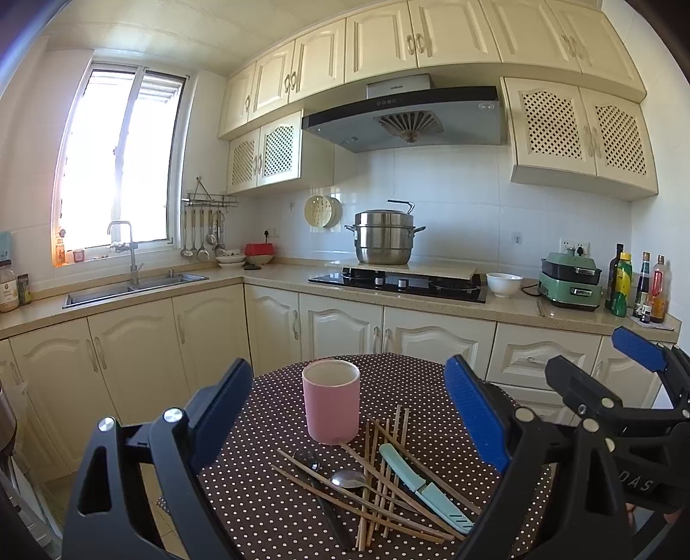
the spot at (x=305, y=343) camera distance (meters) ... 1.217
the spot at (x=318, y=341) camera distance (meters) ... 1.171
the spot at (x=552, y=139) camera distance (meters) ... 0.707
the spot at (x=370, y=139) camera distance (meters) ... 1.317
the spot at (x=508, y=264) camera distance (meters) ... 1.185
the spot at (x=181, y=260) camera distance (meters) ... 1.558
